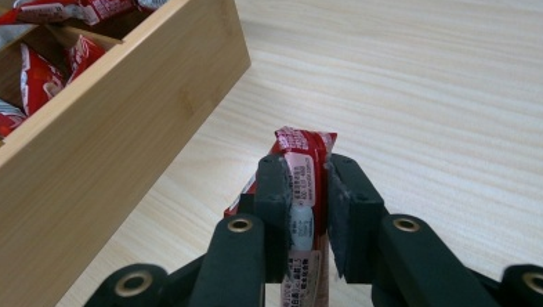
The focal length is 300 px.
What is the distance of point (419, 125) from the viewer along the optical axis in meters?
0.185

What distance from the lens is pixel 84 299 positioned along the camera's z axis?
6.19 inches

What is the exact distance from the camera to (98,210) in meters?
0.162

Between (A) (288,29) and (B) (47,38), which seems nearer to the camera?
(B) (47,38)

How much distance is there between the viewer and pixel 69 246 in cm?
15.4

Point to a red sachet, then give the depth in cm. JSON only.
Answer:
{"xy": [304, 173], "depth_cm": 8.9}

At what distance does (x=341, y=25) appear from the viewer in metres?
0.255

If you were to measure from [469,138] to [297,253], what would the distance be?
0.474 feet

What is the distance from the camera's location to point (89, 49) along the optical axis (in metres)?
0.153

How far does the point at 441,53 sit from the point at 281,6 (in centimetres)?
15.1

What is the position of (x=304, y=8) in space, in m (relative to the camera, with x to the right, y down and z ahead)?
(0.031, -0.134, 0.279)

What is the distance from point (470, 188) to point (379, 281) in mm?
117

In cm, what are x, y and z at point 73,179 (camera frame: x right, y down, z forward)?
(-9.4, 1.2, 14.4)

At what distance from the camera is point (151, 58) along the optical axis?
0.160m

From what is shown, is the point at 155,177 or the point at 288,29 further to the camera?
the point at 288,29

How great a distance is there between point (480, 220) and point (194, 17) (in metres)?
0.189

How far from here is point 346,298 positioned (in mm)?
137

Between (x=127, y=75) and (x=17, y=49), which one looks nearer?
(x=127, y=75)
